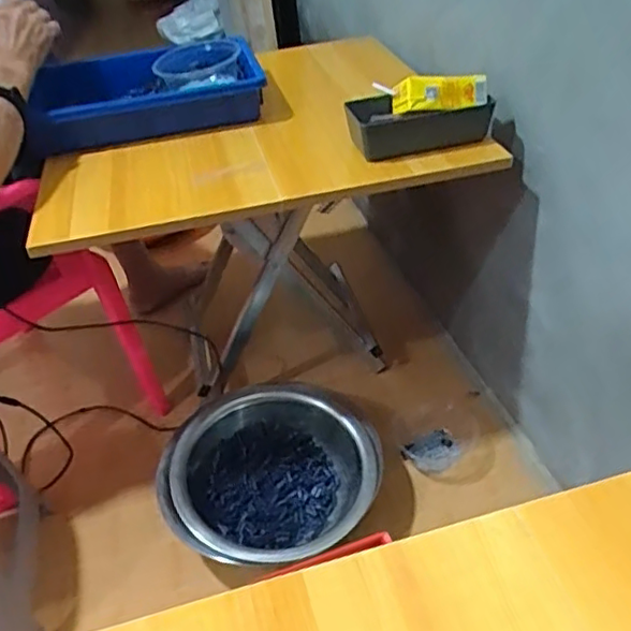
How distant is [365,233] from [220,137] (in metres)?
0.773

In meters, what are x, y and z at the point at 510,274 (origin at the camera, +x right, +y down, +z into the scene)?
(0.302, -0.064, 1.015)

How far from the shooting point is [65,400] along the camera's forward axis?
135.5 cm

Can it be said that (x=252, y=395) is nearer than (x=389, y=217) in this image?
Yes

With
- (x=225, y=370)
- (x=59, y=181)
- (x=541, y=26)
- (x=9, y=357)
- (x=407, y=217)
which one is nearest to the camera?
(x=541, y=26)

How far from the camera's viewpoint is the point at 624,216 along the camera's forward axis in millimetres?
708

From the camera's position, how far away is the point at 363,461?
1001mm

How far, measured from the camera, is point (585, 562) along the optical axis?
0.388m

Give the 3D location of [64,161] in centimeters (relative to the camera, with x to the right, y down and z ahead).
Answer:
(-34.7, -21.3, 90.5)

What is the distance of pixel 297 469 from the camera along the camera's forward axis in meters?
1.039

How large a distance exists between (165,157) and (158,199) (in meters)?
0.079

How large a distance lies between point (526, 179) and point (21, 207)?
0.694 m

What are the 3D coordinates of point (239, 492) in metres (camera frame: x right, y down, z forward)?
(-0.117, 0.273, 1.011)

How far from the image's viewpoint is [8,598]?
2.590ft

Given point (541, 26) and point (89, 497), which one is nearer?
point (541, 26)

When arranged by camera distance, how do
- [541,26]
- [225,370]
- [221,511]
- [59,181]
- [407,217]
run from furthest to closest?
[407,217]
[225,370]
[221,511]
[59,181]
[541,26]

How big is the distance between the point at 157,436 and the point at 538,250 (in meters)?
0.776

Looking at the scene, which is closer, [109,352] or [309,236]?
[109,352]

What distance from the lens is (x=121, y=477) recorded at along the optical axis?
124.5 cm

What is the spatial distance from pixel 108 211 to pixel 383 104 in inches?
17.75

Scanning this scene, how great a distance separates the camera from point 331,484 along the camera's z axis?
1029 millimetres

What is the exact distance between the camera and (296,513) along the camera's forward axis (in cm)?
99.9

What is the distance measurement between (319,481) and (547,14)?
0.719 meters
